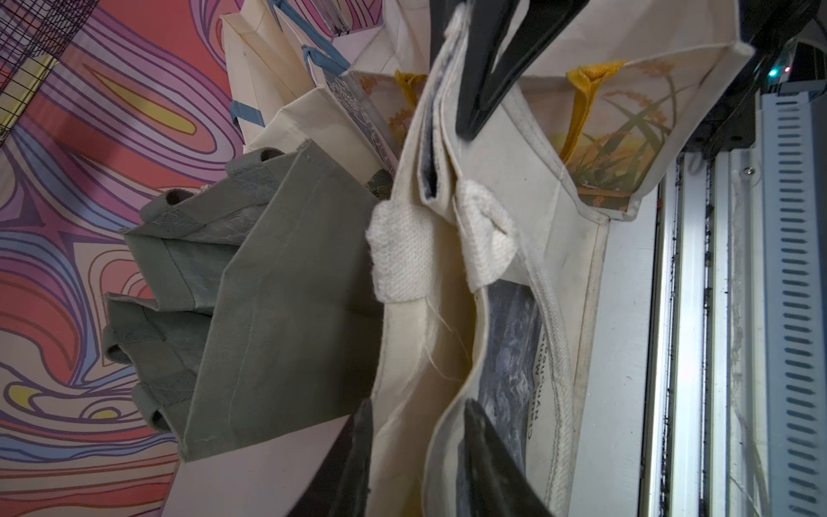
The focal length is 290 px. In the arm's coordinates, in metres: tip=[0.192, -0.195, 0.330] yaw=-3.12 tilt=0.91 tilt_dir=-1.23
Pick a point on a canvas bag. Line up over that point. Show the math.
Canvas bag: pixel (483, 232)
Going straight down, the gripper lands at: (512, 386)
Error right in the image: about 0.029 m, ignoring height (the point only appears left of the landing spot because of the viewpoint)
Error up in the image: about 0.054 m
Image right, in the arm's axes = (cos(yaw), sin(yaw)) = (cos(-3.12), sin(-3.12)) = (-1.000, -0.022)
Image up, in the arm's axes = (-sin(yaw), cos(yaw)) = (0.022, -1.000)
Move = error right * image right + error up * image up = 0.029 * (-1.000, -0.022) + 0.054 * (0.022, -1.000) = (-0.028, -0.055) m
Target = tip + move = (0.192, -0.195) + (-0.028, -0.055) = (0.164, -0.250) m
Length of the move = sqrt((-0.028)^2 + (-0.055)^2) = 0.062 m
Lined up already (within 0.02 m)? 0.062 >= 0.02, so no
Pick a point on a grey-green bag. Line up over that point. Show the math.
Grey-green bag: pixel (251, 345)
Going straight down, the gripper lands at: (512, 386)
Error right in the image: about -0.146 m
Error up in the image: about 0.032 m
Image right, in the arm's axes = (cos(yaw), sin(yaw)) = (cos(-3.12), sin(-3.12)) = (-1.000, -0.022)
Image up, in the arm's axes = (-sin(yaw), cos(yaw)) = (0.022, -1.000)
Move = error right * image right + error up * image up = -0.146 * (-1.000, -0.022) + 0.032 * (0.022, -1.000) = (0.147, -0.029) m
Target = tip + move = (0.192, -0.195) + (0.147, -0.029) = (0.339, -0.224) m
Length of the move = sqrt(0.147^2 + (-0.029)^2) = 0.150 m
Lined up already (within 0.02 m)? 0.150 >= 0.02, so no
